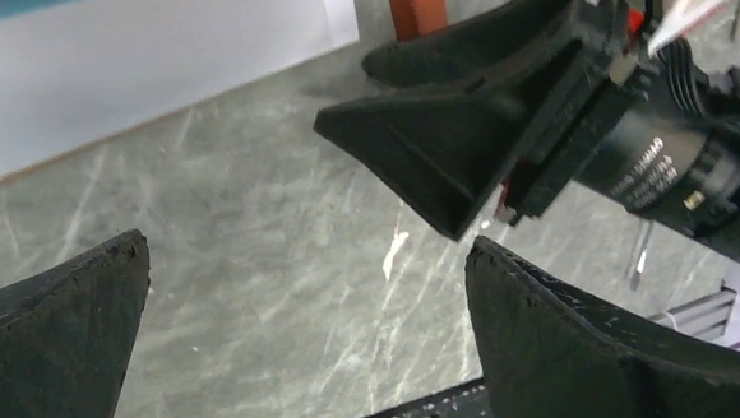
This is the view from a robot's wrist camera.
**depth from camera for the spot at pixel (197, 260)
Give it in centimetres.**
Around 26 cm

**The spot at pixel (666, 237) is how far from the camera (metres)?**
Around 0.60 m

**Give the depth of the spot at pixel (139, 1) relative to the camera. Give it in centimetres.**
Around 21 cm

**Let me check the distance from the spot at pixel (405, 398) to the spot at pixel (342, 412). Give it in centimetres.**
Around 6 cm

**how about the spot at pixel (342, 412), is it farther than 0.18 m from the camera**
Yes

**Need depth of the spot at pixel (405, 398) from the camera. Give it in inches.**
Around 16 in

